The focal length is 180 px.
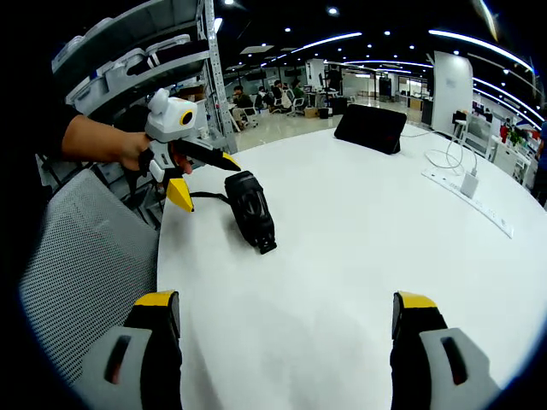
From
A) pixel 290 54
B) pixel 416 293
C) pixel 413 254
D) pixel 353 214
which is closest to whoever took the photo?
pixel 416 293

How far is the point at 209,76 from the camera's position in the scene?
1126 millimetres

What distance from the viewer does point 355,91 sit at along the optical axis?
15.045 feet

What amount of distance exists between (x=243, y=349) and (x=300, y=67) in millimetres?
6809

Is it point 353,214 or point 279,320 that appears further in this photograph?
point 353,214

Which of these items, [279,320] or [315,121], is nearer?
[279,320]

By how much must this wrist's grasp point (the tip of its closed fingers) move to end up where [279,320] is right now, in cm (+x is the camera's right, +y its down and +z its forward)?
(-0.5, 4.9, 3.3)

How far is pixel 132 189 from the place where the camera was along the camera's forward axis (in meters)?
0.807

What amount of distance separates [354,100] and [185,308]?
20.021 feet

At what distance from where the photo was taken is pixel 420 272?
0.538ft

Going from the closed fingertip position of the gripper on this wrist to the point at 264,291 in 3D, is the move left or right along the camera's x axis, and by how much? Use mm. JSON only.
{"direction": "left", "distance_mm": 22}

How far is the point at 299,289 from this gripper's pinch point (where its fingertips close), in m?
0.066

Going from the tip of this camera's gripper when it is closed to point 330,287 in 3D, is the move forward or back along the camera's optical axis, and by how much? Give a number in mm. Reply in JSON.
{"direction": "forward", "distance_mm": 55}

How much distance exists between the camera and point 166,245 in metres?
0.266

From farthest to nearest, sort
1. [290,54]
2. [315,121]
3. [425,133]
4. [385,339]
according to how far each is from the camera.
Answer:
[290,54] → [315,121] → [425,133] → [385,339]

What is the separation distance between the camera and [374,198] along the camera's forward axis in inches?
11.30

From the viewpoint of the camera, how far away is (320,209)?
0.285 m

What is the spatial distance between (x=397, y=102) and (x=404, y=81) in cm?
85.7

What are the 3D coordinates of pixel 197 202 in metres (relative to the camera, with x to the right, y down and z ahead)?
(-0.179, -0.015, 0.361)

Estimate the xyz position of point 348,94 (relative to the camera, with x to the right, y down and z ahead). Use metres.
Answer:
(2.141, -3.657, 4.616)

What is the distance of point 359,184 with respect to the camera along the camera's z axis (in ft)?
1.066

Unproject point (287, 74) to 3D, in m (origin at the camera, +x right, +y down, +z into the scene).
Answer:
(0.238, -4.526, 4.854)

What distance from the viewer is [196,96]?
3.180 feet

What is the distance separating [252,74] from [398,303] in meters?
6.510

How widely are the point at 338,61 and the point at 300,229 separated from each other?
6.801m

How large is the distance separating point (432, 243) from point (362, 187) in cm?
16.8
